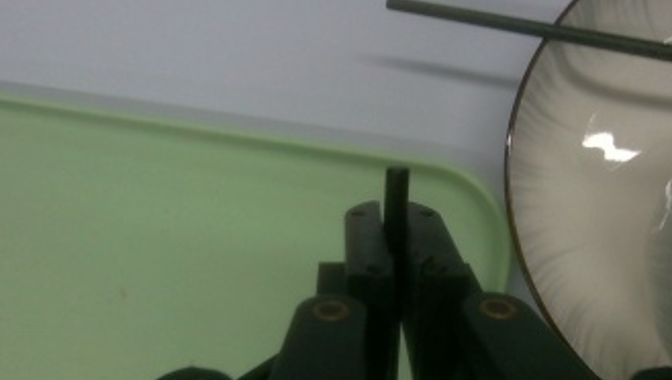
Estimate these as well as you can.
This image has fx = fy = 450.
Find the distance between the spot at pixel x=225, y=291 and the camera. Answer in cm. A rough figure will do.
20 centimetres.
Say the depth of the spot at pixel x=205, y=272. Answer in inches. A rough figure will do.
8 inches.
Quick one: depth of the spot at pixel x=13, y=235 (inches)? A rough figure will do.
9 inches.
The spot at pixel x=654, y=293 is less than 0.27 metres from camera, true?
Yes.
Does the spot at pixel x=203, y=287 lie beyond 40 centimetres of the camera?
No.
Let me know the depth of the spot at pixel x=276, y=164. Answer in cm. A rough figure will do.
20 centimetres.
